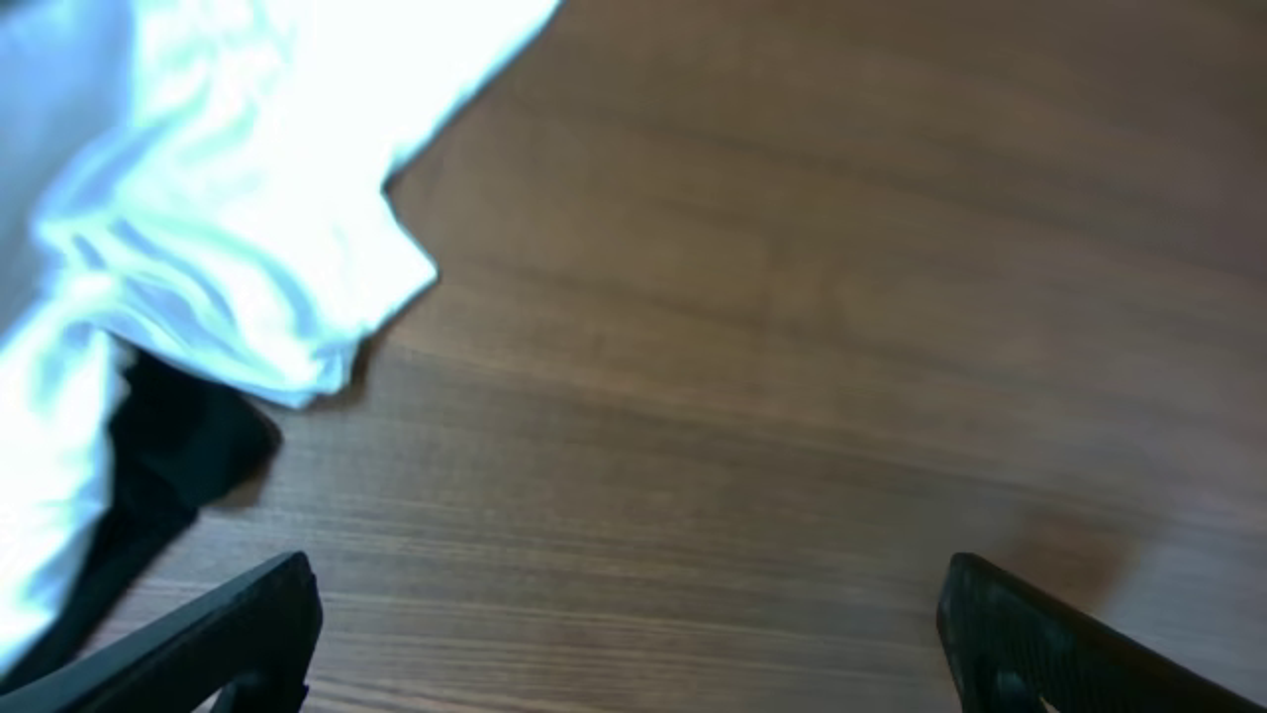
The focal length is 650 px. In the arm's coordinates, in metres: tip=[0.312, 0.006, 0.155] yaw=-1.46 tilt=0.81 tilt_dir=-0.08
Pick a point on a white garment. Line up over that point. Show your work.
White garment: at (212, 119)
Going straight down, the gripper lands at: (546, 582)
Offset right in the image ≈ -0.152 m
Offset up in the image ≈ 0.185 m
Image right, in the arm's axes = (cos(yaw), sin(yaw)) = (cos(-1.46), sin(-1.46)) = (0.111, -0.994)
Image up, in the arm's axes = (-sin(yaw), cos(yaw)) = (0.994, 0.111)
Move = offset right × image right + offset up × image up = -0.152 × (0.111, -0.994) + 0.185 × (0.994, 0.111) = (0.167, 0.172) m
Goal = tip + move = (0.312, 0.006) + (0.167, 0.172) = (0.479, 0.178) m
Distance to move = √(0.167² + 0.172²) = 0.240 m
Lined up before moving (within 0.02 m)? 0.240 ≥ 0.02, so no
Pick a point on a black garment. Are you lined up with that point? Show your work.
Black garment: at (194, 442)
Going straight down, the gripper lands at: (546, 582)
Offset right in the image ≈ -0.133 m
Offset up in the image ≈ 0.048 m
Image right, in the arm's axes = (cos(yaw), sin(yaw)) = (cos(-1.46), sin(-1.46)) = (0.111, -0.994)
Image up, in the arm's axes = (-sin(yaw), cos(yaw)) = (0.994, 0.111)
Move = offset right × image right + offset up × image up = -0.133 × (0.111, -0.994) + 0.048 × (0.994, 0.111) = (0.033, 0.138) m
Goal = tip + move = (0.312, 0.006) + (0.033, 0.138) = (0.345, 0.144) m
Distance to move = √(0.033² + 0.138²) = 0.142 m
Lined up (within 0.02 m)? 0.142 ≥ 0.02, so no
